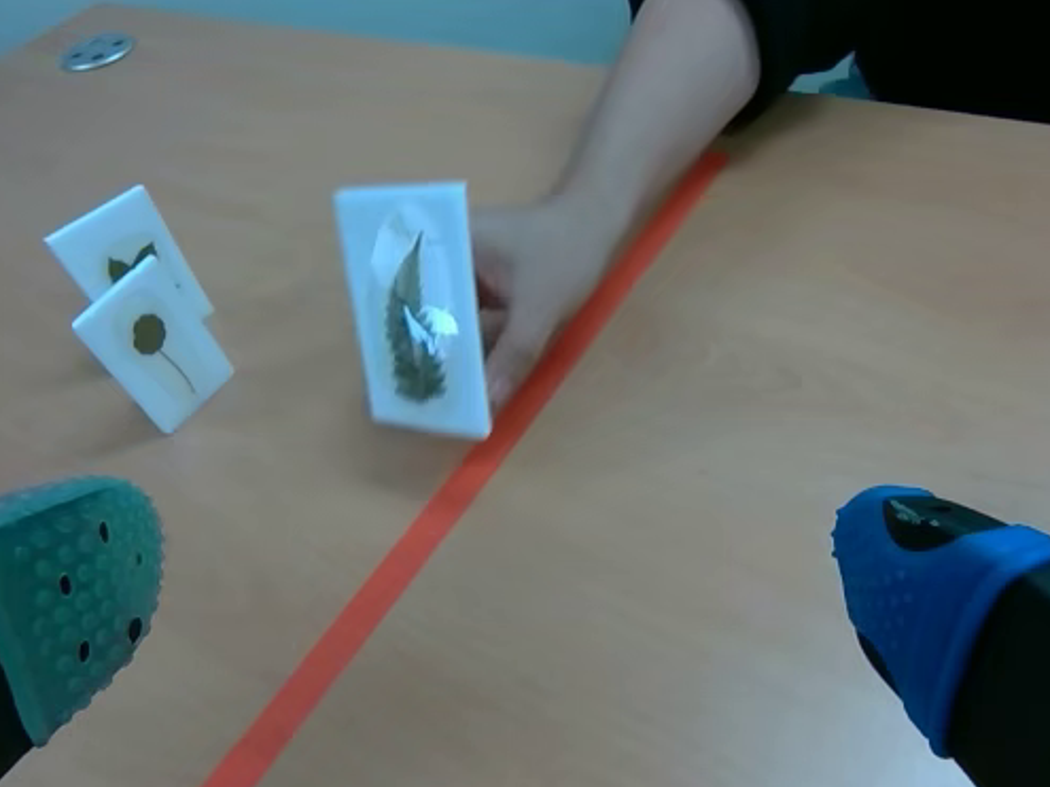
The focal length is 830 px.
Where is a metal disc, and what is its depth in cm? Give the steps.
Location: (94, 51)
Edge pixels: (61, 64), (132, 40)
Span in the image = sqrt((132 - 61)^2 + (64 - 40)^2) = 75 px
Actual span: about 7.5 cm
Depth = focal length * actual span / span in the image = 830 * 7.5 / 75 = 83.0 cm
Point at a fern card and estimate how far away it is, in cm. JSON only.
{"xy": [410, 310], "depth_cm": 37.9}
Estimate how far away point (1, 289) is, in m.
0.60
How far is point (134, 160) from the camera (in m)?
0.70
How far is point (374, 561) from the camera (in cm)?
40.8
